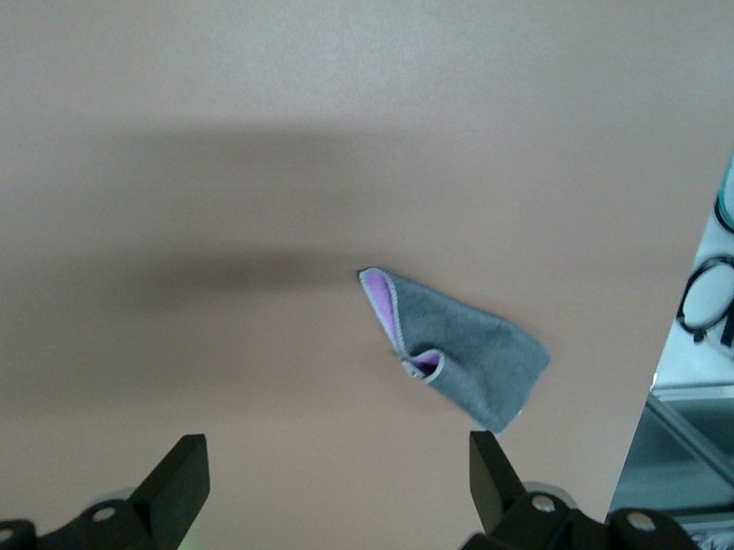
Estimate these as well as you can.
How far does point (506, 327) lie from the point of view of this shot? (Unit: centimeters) 45cm
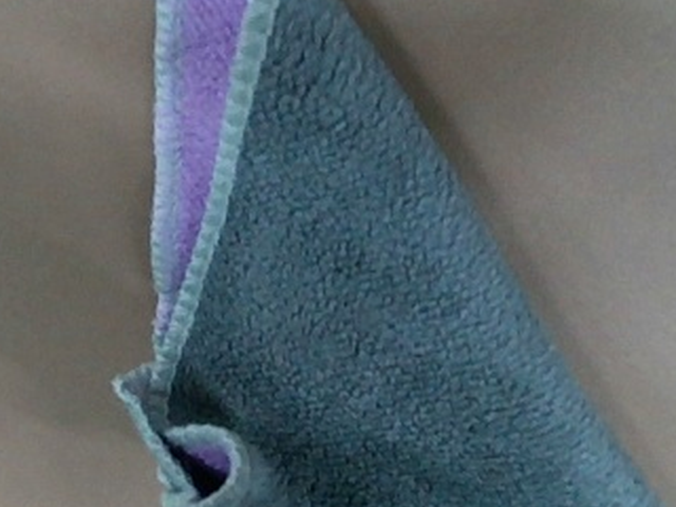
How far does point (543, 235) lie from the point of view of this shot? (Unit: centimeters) 16cm
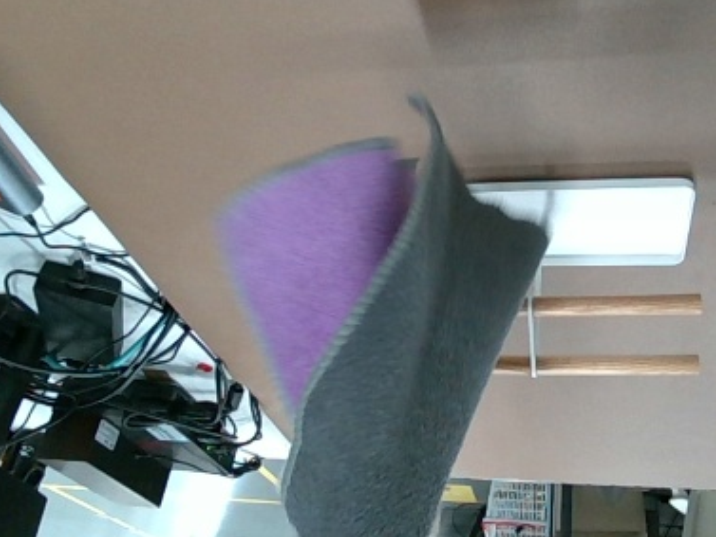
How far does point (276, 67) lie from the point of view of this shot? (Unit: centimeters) 50cm
